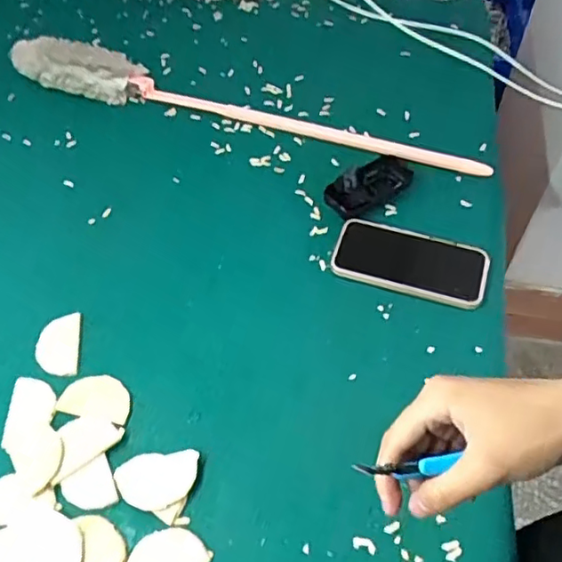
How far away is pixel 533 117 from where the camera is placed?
0.893 metres

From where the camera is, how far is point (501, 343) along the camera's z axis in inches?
22.91

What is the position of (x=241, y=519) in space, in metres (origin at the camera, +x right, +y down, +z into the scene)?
(-0.034, 0.204, 0.495)

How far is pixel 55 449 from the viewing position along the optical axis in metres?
0.525

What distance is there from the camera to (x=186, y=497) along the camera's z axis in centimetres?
49.9

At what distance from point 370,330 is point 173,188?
0.309 metres

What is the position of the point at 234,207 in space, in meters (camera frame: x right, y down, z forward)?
(-0.057, -0.090, 0.712)

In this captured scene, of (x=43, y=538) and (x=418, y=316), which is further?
(x=418, y=316)

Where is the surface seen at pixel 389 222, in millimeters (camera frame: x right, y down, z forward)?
(125, -67, 672)

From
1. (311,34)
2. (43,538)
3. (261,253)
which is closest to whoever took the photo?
(43,538)

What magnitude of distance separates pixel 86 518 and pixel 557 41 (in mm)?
980

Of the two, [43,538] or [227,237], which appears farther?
[227,237]

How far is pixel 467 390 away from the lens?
31.7cm

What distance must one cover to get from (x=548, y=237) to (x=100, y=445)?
35.34 inches

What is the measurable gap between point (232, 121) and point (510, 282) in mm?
741

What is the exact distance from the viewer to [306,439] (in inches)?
21.40

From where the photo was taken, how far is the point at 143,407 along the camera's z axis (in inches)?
22.02

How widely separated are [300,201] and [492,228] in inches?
8.81

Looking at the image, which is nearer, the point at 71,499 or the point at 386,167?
the point at 71,499

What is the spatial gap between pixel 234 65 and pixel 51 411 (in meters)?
0.548

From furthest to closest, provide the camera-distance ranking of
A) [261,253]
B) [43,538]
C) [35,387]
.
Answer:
[261,253] > [35,387] > [43,538]

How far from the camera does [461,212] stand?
680mm

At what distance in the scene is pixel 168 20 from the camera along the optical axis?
940 mm
